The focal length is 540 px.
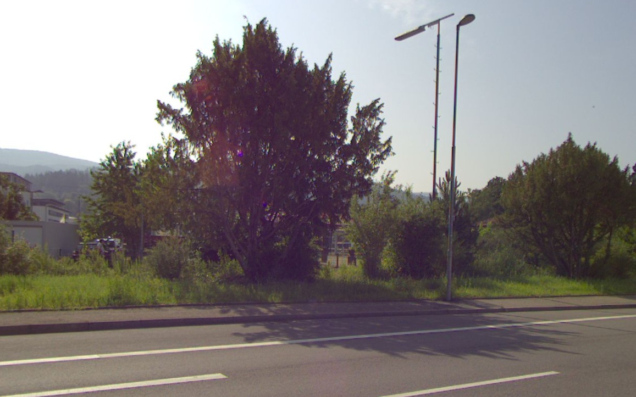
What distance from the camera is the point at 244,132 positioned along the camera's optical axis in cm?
1433

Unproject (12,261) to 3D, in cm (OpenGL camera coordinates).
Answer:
(-812, -159, -1392)

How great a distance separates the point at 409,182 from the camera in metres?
25.0

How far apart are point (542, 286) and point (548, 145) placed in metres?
7.17

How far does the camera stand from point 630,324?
1239cm

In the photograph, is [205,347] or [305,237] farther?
[305,237]

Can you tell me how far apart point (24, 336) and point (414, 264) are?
14.9 meters

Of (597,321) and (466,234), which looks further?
(466,234)

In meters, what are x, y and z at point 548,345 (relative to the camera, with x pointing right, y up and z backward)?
(3.89, -2.40, -9.18)

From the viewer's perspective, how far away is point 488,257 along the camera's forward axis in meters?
24.8

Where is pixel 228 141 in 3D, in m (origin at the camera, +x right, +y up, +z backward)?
(-2.69, 1.62, -16.35)

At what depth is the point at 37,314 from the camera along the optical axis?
10.2 meters

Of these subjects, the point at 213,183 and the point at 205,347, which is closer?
the point at 205,347

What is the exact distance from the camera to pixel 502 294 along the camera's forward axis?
17630 millimetres

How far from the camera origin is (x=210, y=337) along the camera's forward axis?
908 cm

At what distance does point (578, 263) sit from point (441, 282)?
11.6 metres

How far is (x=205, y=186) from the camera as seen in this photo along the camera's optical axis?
16.2 m

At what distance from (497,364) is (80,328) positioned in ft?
24.2

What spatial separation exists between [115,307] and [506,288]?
496 inches

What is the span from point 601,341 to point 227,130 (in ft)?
32.3

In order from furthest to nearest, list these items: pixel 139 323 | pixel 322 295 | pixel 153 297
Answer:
pixel 322 295, pixel 153 297, pixel 139 323

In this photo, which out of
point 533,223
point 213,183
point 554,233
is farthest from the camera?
point 554,233

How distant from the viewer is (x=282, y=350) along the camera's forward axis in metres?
8.04
